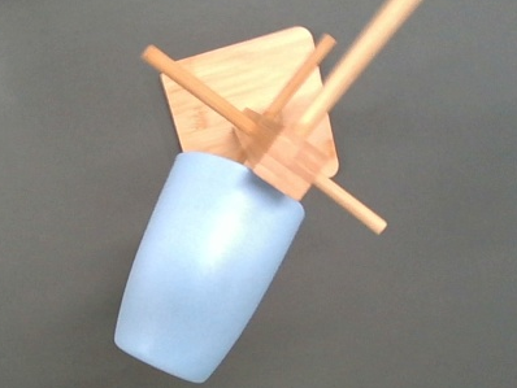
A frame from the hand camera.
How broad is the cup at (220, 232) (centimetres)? 7.1 cm
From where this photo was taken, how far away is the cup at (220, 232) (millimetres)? 244 mm
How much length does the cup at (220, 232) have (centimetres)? 10.8 cm
